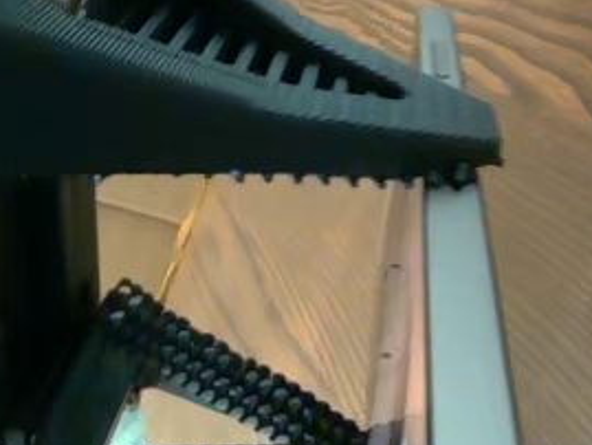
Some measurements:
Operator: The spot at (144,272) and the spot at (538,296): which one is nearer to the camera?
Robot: The spot at (538,296).
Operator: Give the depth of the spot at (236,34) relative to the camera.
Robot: ~11.2 cm.
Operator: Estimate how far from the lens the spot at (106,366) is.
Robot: ~15.9 cm.
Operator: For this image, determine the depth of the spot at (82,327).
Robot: ~16.5 cm.
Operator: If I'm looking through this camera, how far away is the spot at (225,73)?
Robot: ~9.1 cm.
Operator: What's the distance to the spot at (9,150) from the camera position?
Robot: ~8.0 cm.
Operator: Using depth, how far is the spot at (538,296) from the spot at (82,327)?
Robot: ~17.4 cm.
